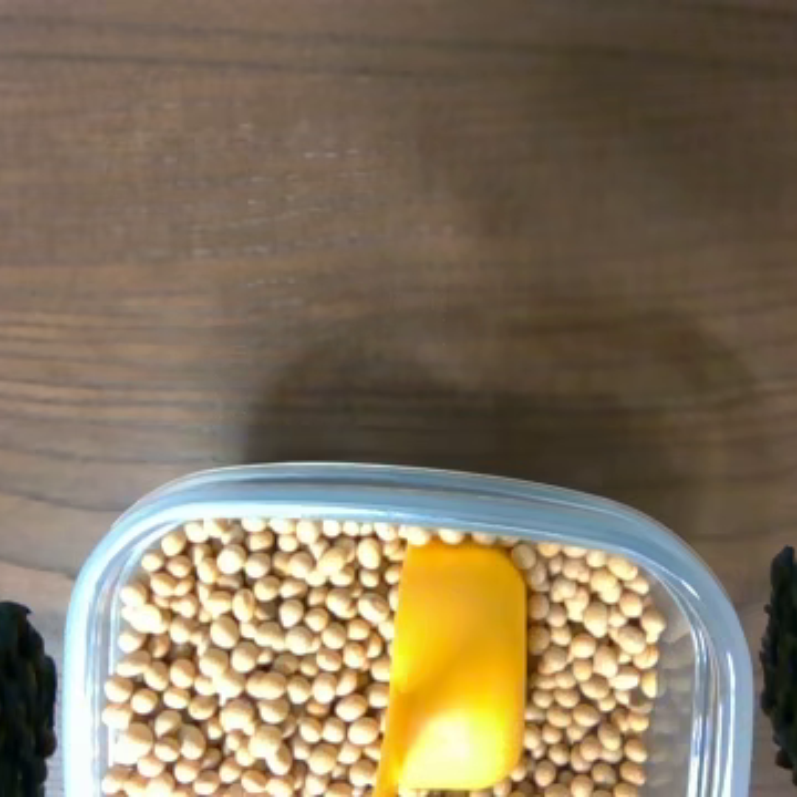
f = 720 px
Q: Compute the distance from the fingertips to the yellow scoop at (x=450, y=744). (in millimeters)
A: 81 mm
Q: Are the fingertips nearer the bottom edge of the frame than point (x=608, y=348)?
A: yes
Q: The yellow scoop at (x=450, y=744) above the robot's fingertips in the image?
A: no
